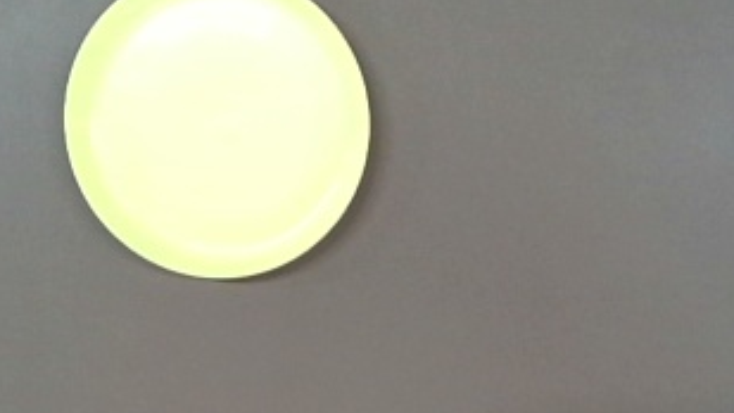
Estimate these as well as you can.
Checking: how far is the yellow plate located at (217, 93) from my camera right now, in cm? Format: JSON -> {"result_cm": 56.6}
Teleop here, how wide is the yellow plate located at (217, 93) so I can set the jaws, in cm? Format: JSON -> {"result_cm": 18.7}
